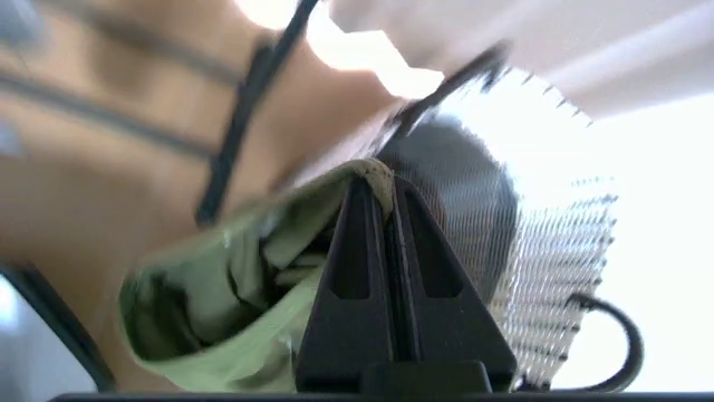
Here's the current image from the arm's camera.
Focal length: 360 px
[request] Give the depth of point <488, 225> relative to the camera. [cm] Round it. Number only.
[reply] 61
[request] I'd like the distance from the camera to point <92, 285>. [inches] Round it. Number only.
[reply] 23
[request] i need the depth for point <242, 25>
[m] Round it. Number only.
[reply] 0.70
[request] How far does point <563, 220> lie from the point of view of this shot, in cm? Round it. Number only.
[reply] 52
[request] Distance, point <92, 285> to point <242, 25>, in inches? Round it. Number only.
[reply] 21
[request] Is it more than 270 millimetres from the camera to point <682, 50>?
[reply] Yes
